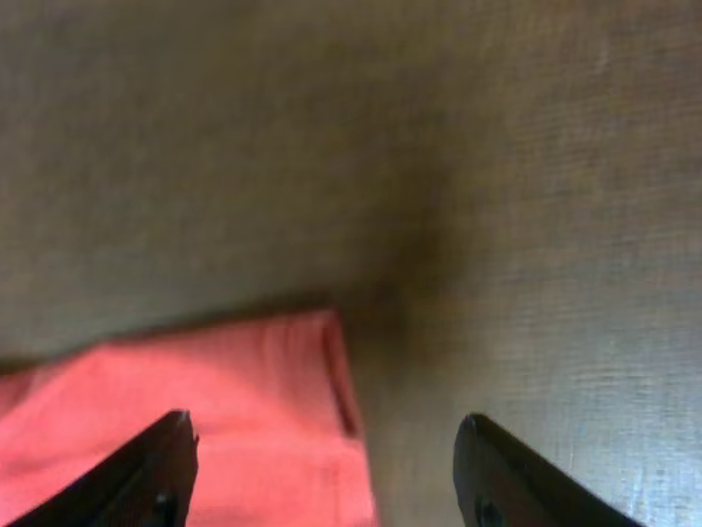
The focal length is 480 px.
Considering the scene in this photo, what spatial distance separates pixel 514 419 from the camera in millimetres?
118

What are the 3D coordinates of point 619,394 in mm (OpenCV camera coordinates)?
(62, 30, 113)

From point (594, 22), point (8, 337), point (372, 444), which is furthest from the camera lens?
point (8, 337)

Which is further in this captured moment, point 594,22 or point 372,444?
point 372,444

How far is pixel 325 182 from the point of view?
121 millimetres

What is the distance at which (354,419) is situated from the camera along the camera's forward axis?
0.127 meters

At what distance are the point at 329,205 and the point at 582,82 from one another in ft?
0.209

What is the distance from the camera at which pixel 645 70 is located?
104 mm

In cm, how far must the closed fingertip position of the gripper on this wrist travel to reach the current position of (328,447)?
3.7

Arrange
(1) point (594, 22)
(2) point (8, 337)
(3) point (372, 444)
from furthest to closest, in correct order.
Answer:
(2) point (8, 337), (3) point (372, 444), (1) point (594, 22)

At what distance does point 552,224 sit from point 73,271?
135 mm

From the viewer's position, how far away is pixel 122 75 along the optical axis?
0.130m

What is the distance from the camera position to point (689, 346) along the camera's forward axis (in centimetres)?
10.8

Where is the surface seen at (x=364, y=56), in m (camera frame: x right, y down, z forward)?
(0.003, -0.051, 0.116)

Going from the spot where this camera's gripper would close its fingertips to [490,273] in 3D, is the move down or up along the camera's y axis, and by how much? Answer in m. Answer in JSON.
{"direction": "up", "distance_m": 0.032}

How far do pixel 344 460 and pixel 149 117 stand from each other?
0.357ft

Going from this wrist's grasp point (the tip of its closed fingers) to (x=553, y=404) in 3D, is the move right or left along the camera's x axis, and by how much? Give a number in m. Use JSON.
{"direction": "right", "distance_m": 0.054}

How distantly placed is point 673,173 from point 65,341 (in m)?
0.170

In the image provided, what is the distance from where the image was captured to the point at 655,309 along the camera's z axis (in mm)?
109

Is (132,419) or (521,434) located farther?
(132,419)

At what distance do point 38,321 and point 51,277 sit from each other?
0.016 meters

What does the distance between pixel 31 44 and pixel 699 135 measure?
176 mm

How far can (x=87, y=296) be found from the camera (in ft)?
0.462

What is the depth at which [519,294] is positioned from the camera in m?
0.115

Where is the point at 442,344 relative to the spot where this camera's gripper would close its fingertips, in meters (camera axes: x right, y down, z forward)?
(0.028, -0.014, 0.025)

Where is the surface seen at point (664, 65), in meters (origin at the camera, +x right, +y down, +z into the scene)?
(0.066, -0.042, 0.103)

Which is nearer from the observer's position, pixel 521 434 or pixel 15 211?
pixel 521 434
